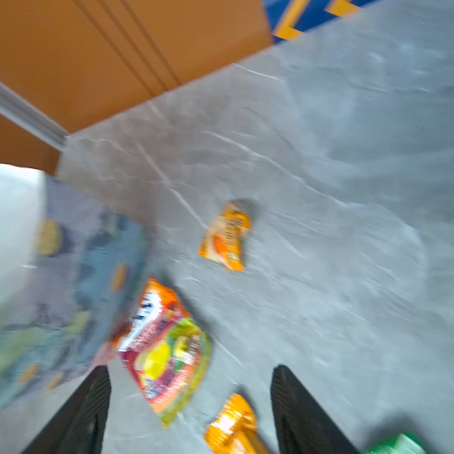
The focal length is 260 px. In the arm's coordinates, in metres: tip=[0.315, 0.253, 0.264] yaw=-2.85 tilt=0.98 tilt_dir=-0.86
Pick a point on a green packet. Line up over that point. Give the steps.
Green packet: at (400, 453)
Spot straight below the gripper: (309, 361)
Offset right in the image ≈ 0.065 m
Offset up in the image ≈ -0.062 m
Image right, in the arm's axes = (cos(yaw), sin(yaw)) = (cos(-2.85), sin(-2.85)) = (-0.958, -0.287)
Image up, in the arm's axes = (-sin(yaw), cos(yaw)) = (0.287, -0.958)
Move = offset right * image right + offset up * image up = 0.065 * (-0.958, -0.287) + (-0.062) * (0.287, -0.958) = (-0.080, 0.041) m
Target = tip + move = (0.315, 0.253) + (-0.080, 0.041) = (0.235, 0.294) m
Length of the move = sqrt((-0.080)^2 + 0.041^2) = 0.090 m
Already lined up (within 0.02 m)? 0.090 >= 0.02, so no
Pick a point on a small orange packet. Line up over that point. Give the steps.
Small orange packet: at (230, 437)
Spot straight below the gripper: (309, 361)
Offset right in the image ≈ -0.091 m
Offset up in the image ≈ -0.074 m
Image right, in the arm's axes = (cos(yaw), sin(yaw)) = (cos(-2.85), sin(-2.85)) = (-0.958, -0.287)
Image up, in the arm's axes = (-sin(yaw), cos(yaw)) = (0.287, -0.958)
Move = offset right * image right + offset up * image up = -0.091 * (-0.958, -0.287) + (-0.074) * (0.287, -0.958) = (0.066, 0.097) m
Target = tip + move = (0.315, 0.253) + (0.066, 0.097) = (0.381, 0.350) m
Length of the move = sqrt(0.066^2 + 0.097^2) = 0.117 m
Already lined up (within 0.02 m)? 0.117 >= 0.02, so no
